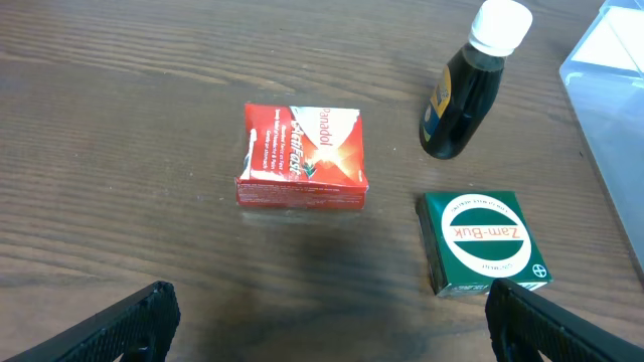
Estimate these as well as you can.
Q: Does the right side of the frame lie nearer to the bottle located at 464,96 than the left side does? Format: JSON
A: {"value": "yes"}
Q: If this photo were flipped top-to-bottom, on which side would the bottle located at 464,96 appear, right or left? Format: JSON
A: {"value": "right"}
